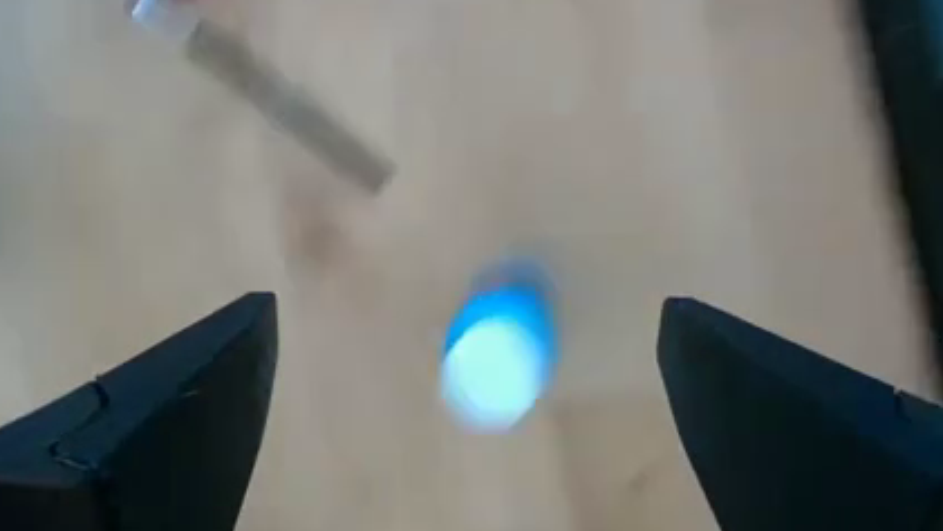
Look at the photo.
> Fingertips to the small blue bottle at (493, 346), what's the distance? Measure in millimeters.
95 mm
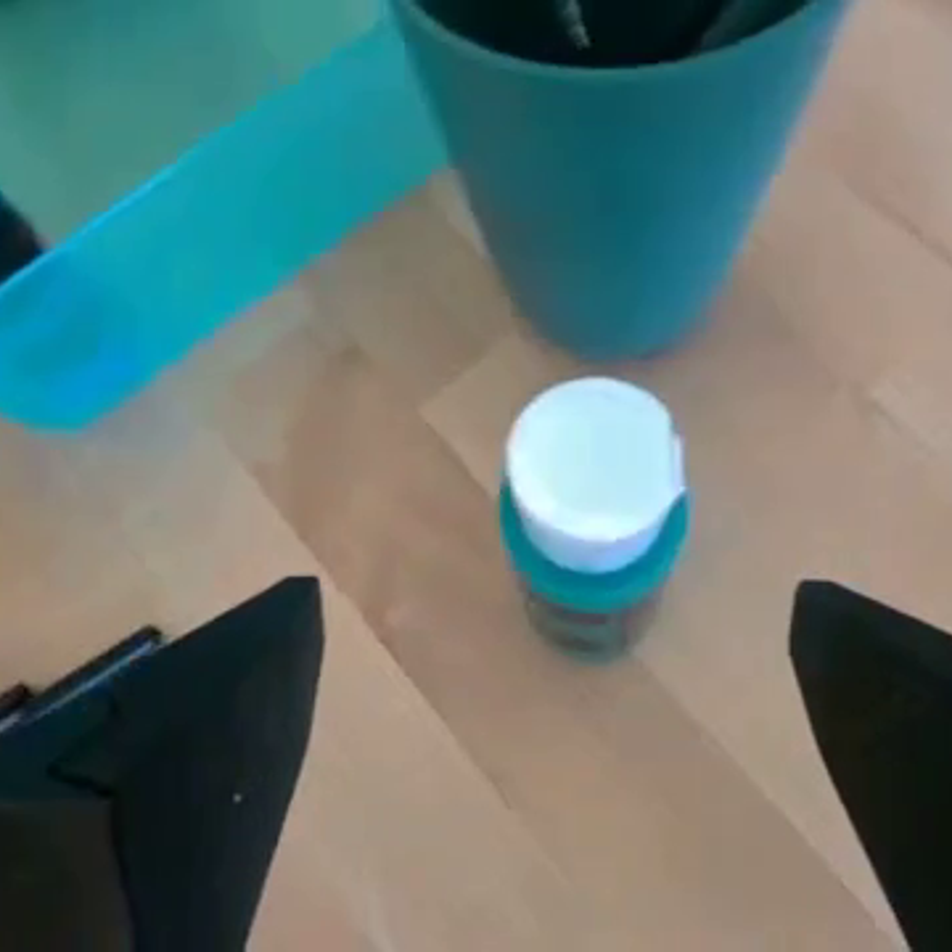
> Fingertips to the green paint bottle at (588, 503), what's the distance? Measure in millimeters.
24 mm
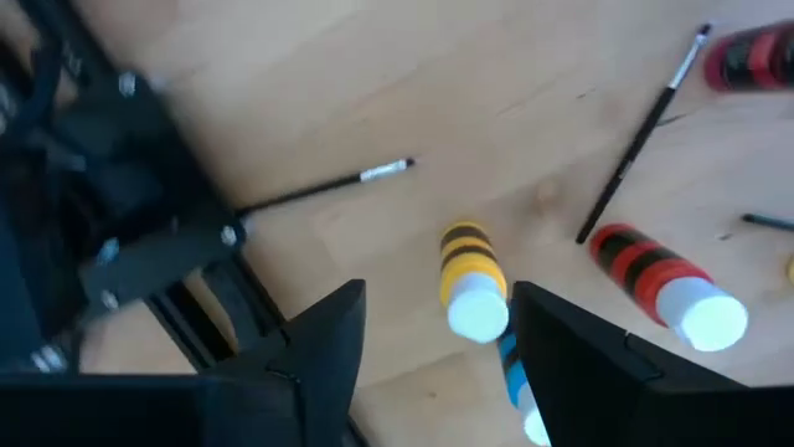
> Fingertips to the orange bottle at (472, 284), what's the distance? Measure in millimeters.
79 mm
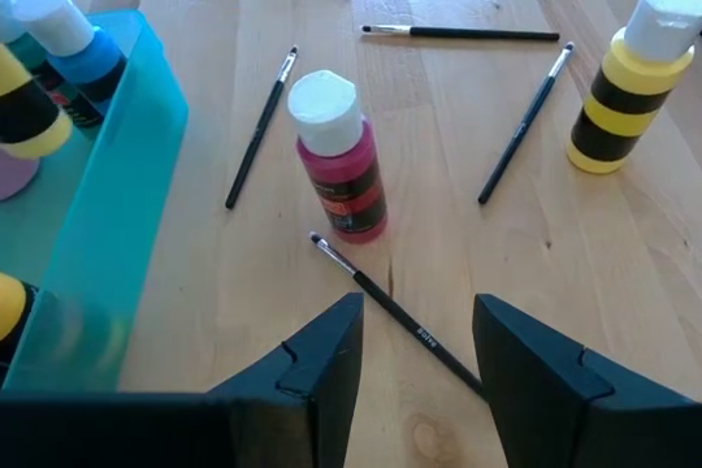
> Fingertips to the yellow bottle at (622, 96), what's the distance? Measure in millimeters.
158 mm
